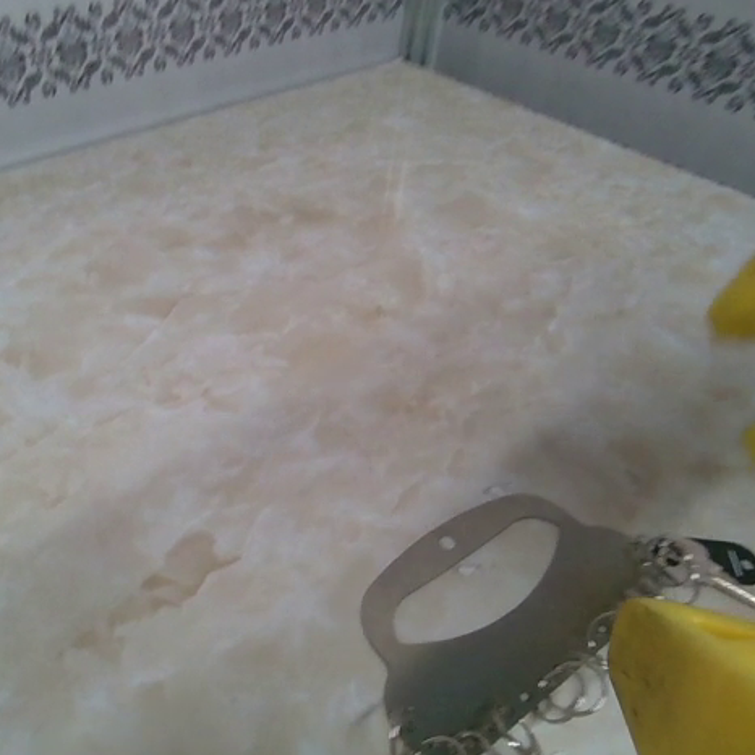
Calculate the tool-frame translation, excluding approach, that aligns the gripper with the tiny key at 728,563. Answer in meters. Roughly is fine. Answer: Right 0.21m; down 0.13m.
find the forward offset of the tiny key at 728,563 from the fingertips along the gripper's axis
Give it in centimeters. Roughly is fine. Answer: 16cm.
